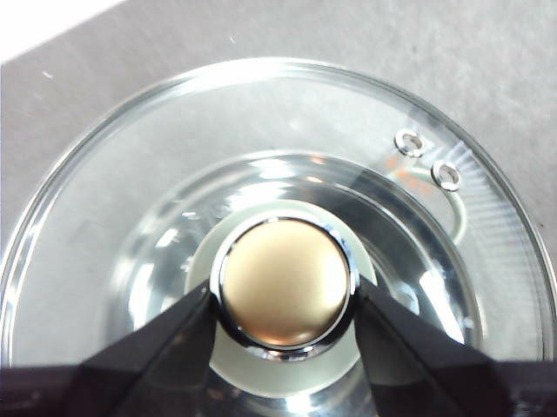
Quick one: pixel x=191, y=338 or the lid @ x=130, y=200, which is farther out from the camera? lid @ x=130, y=200
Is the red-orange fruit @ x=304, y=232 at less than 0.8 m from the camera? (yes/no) No red-orange fruit in view.
